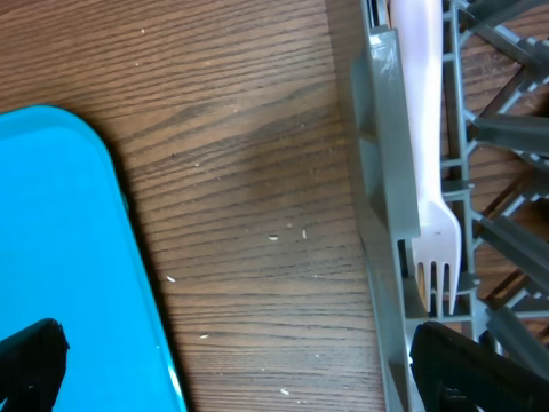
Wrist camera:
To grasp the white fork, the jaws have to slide right.
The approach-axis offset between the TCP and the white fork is 86 mm.
